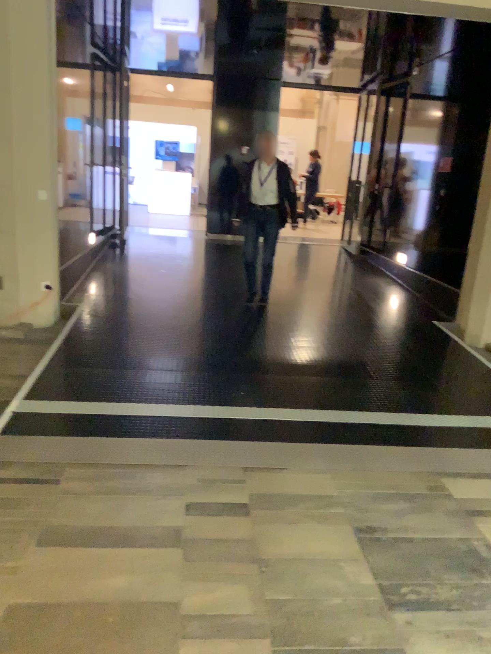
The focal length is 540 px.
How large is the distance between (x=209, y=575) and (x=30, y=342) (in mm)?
3108

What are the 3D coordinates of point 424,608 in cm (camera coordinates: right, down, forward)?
(67, 106, 201)

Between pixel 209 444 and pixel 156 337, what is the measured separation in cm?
172

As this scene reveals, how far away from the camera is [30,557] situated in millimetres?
2113

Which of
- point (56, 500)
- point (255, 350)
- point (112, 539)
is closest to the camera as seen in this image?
point (112, 539)

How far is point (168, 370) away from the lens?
398 cm

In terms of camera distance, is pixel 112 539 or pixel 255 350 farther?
pixel 255 350

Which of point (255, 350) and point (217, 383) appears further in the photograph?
point (255, 350)

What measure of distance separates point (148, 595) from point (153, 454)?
102 cm

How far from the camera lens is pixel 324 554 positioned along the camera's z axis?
2254 mm

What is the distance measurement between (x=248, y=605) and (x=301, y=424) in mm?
1501

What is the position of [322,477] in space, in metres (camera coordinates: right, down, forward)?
(0.40, 0.81, 2.84)

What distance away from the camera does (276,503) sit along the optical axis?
2.59 metres

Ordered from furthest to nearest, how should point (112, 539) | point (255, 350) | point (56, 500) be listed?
1. point (255, 350)
2. point (56, 500)
3. point (112, 539)

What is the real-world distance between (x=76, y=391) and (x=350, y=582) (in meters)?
2.16

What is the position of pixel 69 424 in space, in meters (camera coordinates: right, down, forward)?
(-1.04, 0.58, 3.16)

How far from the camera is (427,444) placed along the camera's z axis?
3.25 meters

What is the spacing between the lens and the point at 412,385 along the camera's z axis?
401cm

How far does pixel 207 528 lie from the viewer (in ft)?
7.73

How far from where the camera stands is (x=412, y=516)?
8.40ft

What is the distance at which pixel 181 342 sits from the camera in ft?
14.9

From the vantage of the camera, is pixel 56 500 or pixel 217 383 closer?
pixel 56 500

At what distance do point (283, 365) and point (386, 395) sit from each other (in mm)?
844
